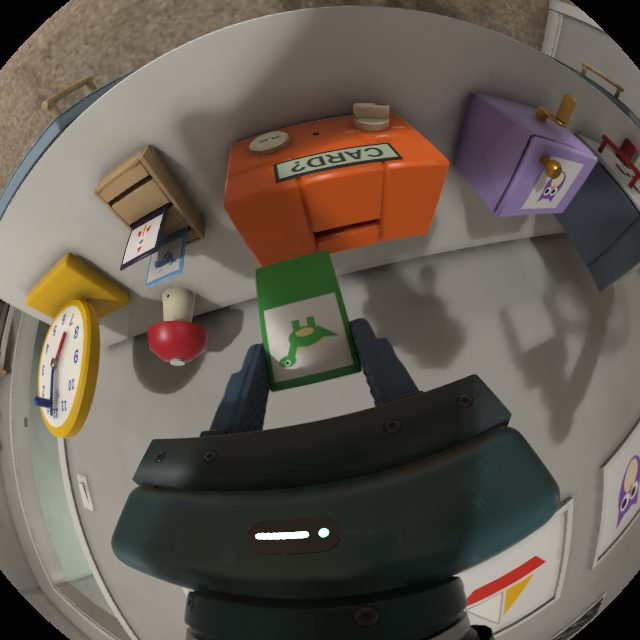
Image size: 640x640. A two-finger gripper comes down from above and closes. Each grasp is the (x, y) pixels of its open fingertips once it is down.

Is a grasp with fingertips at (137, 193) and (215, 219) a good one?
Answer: No

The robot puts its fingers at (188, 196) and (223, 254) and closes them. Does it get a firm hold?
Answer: No

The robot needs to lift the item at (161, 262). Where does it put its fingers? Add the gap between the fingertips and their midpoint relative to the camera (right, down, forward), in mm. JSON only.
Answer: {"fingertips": [[124, 233], [191, 253]], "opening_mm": 79, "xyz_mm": [-164, -78, 203]}

